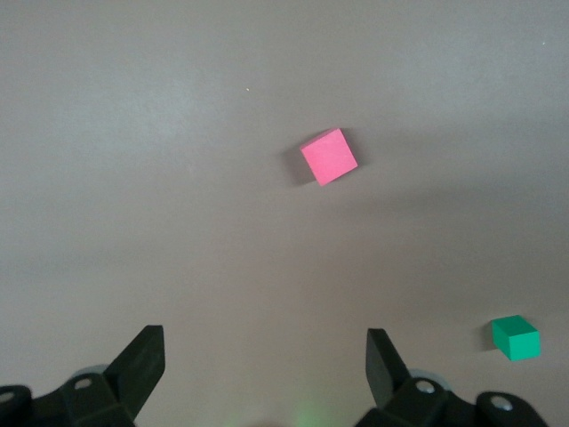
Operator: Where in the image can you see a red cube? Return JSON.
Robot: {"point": [330, 155]}
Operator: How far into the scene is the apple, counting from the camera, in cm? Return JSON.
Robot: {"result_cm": null}
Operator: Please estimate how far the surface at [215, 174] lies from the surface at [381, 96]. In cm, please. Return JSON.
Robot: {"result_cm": 27.9}
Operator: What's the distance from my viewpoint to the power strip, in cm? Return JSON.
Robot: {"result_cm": null}
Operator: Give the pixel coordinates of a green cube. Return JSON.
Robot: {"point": [515, 336]}
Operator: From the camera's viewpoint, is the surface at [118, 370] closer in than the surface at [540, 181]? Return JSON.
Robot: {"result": true}
